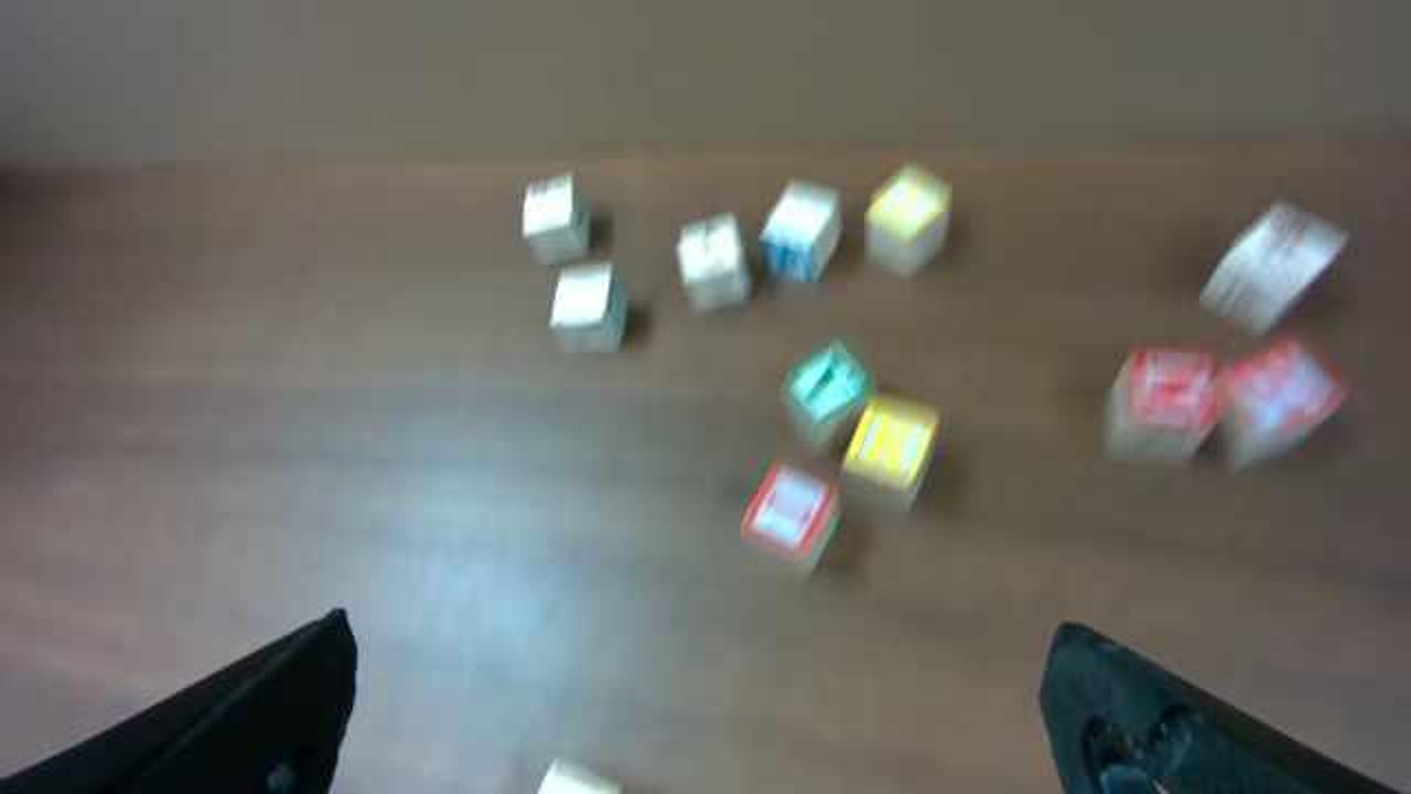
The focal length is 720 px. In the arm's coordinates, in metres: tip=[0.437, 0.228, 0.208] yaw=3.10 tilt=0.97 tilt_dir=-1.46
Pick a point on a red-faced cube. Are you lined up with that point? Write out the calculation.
Red-faced cube: at (1282, 393)
Going straight down, the gripper lands at: (814, 758)
Gap right in the picture ≈ 0.192 m
Gap up in the picture ≈ 0.124 m
Picture right, in the arm's axes = (cos(yaw), sin(yaw)) = (cos(3.10), sin(3.10)) = (-0.999, 0.042)
Picture up, in the arm's axes = (-sin(yaw), cos(yaw)) = (-0.042, -0.999)
Move = gap right * picture right + gap up * picture up = 0.192 * (-0.999, 0.042) + 0.124 * (-0.042, -0.999) = (-0.197, -0.116) m
Target = tip + move = (0.437, 0.228) + (-0.197, -0.116) = (0.240, 0.112) m
Distance to move = sqrt((-0.197)^2 + (-0.116)^2) = 0.229 m
Lined up (within 0.02 m)? 0.229 >= 0.02, so no
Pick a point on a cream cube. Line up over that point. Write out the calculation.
Cream cube: at (713, 243)
Going straight down, the gripper lands at: (814, 758)
Gap right in the picture ≈ -0.034 m
Gap up in the picture ≈ 0.242 m
Picture right, in the arm's axes = (cos(yaw), sin(yaw)) = (cos(3.10), sin(3.10)) = (-0.999, 0.042)
Picture up, in the arm's axes = (-sin(yaw), cos(yaw)) = (-0.042, -0.999)
Move = gap right * picture right + gap up * picture up = -0.034 * (-0.999, 0.042) + 0.242 * (-0.042, -0.999) = (0.024, -0.243) m
Target = tip + move = (0.437, 0.228) + (0.024, -0.243) = (0.461, -0.015) m
Distance to move = sqrt(0.024^2 + (-0.243)^2) = 0.244 m
Lined up before the move (within 0.02 m)? 0.244 >= 0.02, so no
